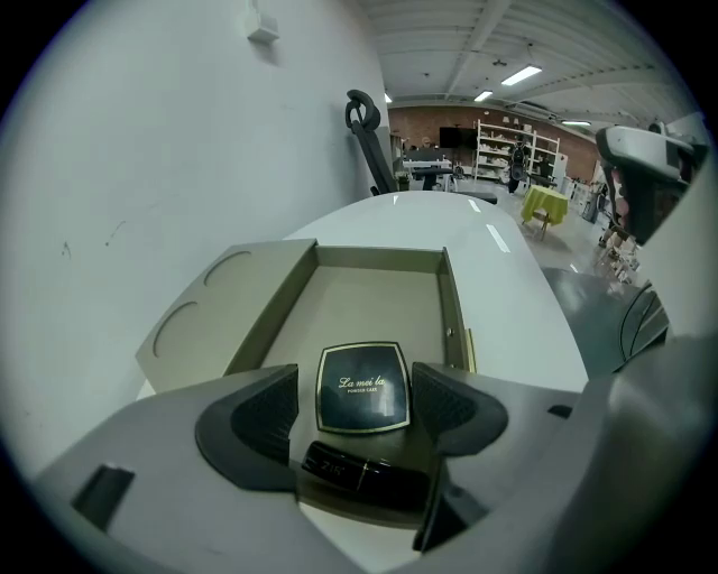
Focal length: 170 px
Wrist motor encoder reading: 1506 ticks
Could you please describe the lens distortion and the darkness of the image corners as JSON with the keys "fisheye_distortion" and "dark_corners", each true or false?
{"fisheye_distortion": true, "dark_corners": true}
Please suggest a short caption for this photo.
Gripper over a dark compact case
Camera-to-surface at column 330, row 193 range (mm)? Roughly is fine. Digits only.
648
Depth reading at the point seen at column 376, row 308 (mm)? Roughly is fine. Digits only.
190
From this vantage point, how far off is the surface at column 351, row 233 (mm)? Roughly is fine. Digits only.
342
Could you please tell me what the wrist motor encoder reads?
1506 ticks
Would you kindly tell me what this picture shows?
A wide-angle view shows gripper jaws around a dark square case with gold trim, above an open greyish-green box on a white table, with a large workspace in the background.
